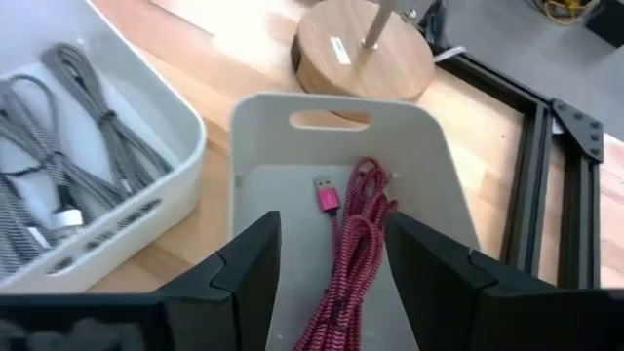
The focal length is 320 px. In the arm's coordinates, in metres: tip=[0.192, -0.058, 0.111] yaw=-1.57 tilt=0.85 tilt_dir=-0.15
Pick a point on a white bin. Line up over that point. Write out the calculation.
White bin: at (42, 22)
Where the gripper would land: (295, 283)
Gap right in the picture: about -0.200 m
Gap up in the picture: about 0.173 m
Picture right, in the arm's axes = (cos(yaw), sin(yaw)) = (cos(-1.57), sin(-1.57)) = (0.001, -1.000)
Picture up, in the arm's axes = (-sin(yaw), cos(yaw)) = (1.000, 0.001)
Move = gap right * picture right + gap up * picture up = -0.200 * (0.001, -1.000) + 0.173 * (1.000, 0.001) = (0.173, 0.200) m
Goal = tip + move = (0.192, -0.058) + (0.173, 0.200) = (0.365, 0.142) m
Length of the move = sqrt(0.173^2 + 0.200^2) = 0.264 m
Lined up already (within 0.02 m)? 0.264 >= 0.02, so no
